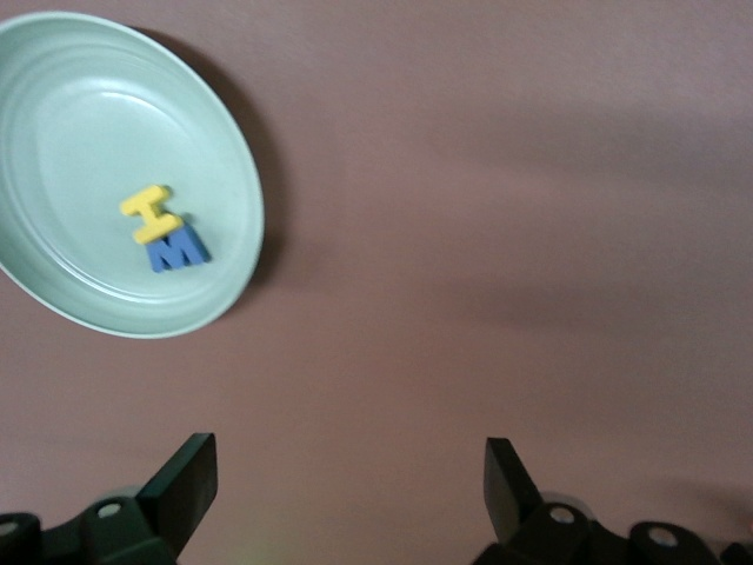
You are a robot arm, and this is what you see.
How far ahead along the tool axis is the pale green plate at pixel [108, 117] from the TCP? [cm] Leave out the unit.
13.1
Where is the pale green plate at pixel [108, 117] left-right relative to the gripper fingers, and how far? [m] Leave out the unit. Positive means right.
-0.159
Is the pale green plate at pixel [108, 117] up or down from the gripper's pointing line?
up
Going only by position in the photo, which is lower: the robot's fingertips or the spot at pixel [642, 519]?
the spot at pixel [642, 519]
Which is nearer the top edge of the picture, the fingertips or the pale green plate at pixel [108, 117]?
the pale green plate at pixel [108, 117]
